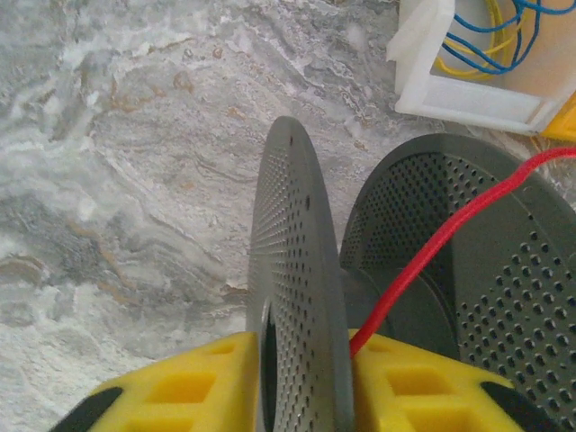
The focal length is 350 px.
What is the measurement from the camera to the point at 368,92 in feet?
0.919

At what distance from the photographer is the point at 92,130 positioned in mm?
237

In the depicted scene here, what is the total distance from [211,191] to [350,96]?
0.428 ft

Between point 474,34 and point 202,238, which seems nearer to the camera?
point 202,238

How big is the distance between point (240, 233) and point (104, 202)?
0.093 meters

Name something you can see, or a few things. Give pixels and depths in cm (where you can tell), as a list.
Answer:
- grey spool [292,261]
- table [135,180]: 23.9 cm

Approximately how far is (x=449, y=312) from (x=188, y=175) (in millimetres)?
185

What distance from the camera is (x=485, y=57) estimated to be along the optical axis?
0.259m

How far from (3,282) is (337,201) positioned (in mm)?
226

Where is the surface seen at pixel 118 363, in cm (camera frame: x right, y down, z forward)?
(-11.3, 9.5, 22.7)

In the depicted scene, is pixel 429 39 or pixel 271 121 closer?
pixel 429 39

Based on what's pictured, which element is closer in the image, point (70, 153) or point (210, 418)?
point (210, 418)

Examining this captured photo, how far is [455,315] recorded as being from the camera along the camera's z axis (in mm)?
132

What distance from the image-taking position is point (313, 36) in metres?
0.275

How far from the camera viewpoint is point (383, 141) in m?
0.279

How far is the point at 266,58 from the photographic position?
266 mm

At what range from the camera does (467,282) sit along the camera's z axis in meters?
0.128

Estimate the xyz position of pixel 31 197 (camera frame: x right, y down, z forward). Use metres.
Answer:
(-0.169, -0.012, 0.226)
